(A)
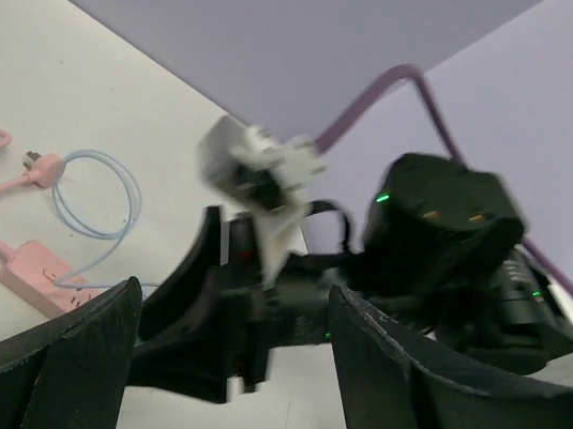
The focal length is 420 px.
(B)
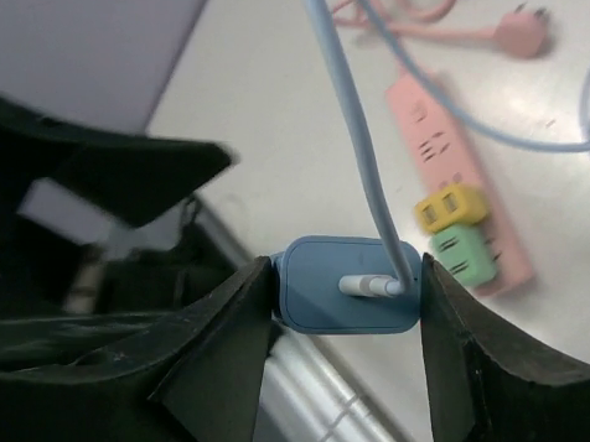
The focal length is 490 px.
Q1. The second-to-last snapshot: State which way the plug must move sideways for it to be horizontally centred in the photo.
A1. right

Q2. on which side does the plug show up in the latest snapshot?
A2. right

